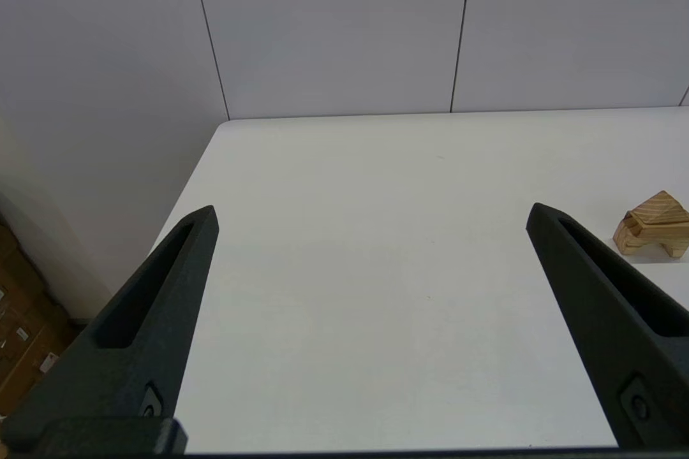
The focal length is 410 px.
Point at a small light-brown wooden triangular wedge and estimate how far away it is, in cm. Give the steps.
Location: (661, 207)
Endpoints: (631, 210), (680, 257)
Span in pixels = sqrt((680 - 631)^2 + (257 - 210)^2) = 68 px
Actual span: about 7.5 cm
Depth = focal length * actual span / span in pixels = 410 * 7.5 / 68 = 45.2 cm
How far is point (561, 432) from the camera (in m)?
0.31
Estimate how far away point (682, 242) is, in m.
0.43
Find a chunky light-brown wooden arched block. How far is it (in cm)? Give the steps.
Location: (651, 236)
Endpoints: (630, 210), (682, 254)
Span in pixels = sqrt((682 - 630)^2 + (254 - 210)^2) = 68 px
Actual span: about 7.5 cm
Depth = focal length * actual span / span in pixels = 410 * 7.5 / 68 = 45.2 cm
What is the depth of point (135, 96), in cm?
71.4
